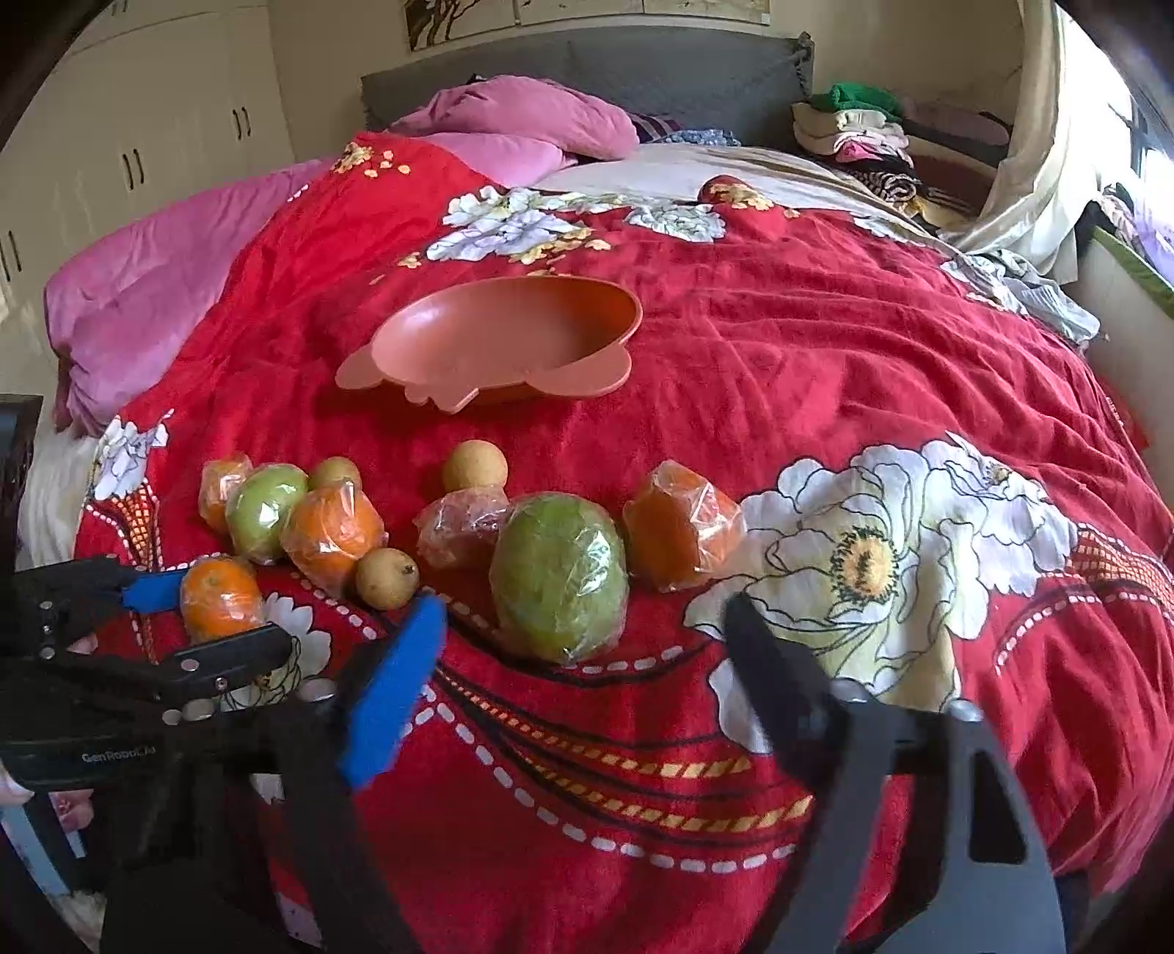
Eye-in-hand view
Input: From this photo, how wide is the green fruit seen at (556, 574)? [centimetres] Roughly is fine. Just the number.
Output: 4
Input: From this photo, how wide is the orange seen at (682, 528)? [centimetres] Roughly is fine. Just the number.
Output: 3
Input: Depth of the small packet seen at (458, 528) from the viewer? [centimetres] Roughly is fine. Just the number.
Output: 15
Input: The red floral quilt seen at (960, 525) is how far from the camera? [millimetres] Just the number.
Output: 127
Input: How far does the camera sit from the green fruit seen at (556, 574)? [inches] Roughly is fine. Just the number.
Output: 5
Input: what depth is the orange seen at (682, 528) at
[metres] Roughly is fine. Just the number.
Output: 0.13
